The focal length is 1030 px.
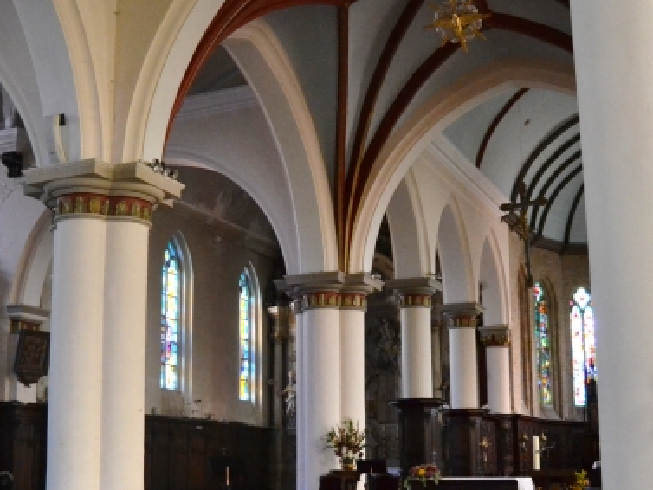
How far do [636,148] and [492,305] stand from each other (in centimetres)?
1939

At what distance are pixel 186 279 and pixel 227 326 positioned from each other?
2.11 m

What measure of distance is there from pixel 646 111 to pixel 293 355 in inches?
919

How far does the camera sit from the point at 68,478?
1025 cm

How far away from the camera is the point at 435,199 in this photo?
20500mm

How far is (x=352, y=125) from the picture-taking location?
16754 mm

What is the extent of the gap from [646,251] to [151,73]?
25.8 feet

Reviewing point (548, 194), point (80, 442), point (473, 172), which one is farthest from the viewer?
point (548, 194)

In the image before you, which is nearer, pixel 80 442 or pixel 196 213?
pixel 80 442

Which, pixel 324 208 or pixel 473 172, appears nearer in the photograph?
pixel 324 208

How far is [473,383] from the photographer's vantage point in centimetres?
2142

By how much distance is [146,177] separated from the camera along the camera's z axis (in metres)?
11.0

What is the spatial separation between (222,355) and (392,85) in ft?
36.7

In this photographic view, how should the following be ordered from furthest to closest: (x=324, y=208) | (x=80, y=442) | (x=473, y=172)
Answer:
1. (x=473, y=172)
2. (x=324, y=208)
3. (x=80, y=442)

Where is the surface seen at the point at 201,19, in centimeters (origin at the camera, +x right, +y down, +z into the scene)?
(-138, -248, 1145)

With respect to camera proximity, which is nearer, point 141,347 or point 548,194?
point 141,347

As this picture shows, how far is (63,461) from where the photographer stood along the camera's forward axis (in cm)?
1029

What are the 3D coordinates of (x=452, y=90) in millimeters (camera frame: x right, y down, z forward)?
(2056, -2506, 17051)

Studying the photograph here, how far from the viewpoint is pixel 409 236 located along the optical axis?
1990 cm

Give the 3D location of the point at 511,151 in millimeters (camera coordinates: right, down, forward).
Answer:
(4109, -2064, 23196)

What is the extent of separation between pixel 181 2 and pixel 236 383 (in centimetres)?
1645

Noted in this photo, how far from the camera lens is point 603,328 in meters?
4.36

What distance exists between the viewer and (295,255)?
17.2 m
